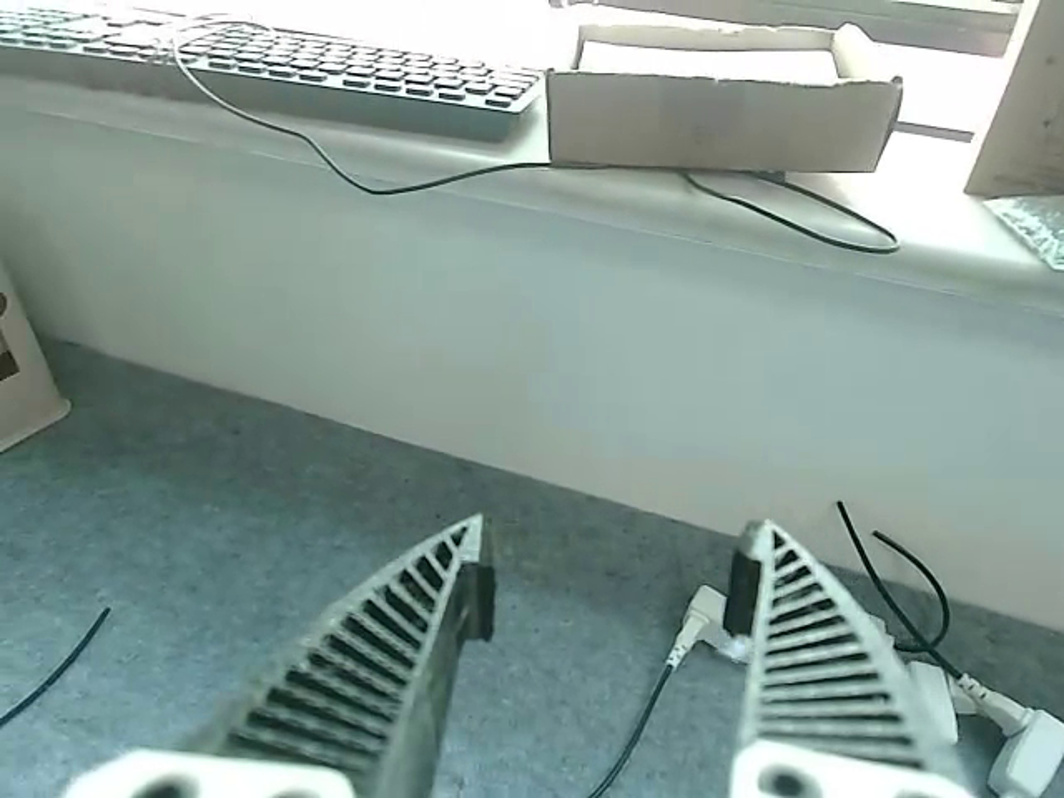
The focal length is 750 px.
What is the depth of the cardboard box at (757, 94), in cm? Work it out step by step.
True size ≈ 18.1 cm
Edge pixels: (547, 84), (900, 102)
Size in pixels = √((900 - 547)² + (102 - 84)²) = 353 px
Depth = focal length × true size / size in pixels = 750 × 18.1 / 353 = 38.5 cm
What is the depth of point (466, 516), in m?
0.569
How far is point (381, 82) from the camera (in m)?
0.442
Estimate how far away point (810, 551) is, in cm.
54.5
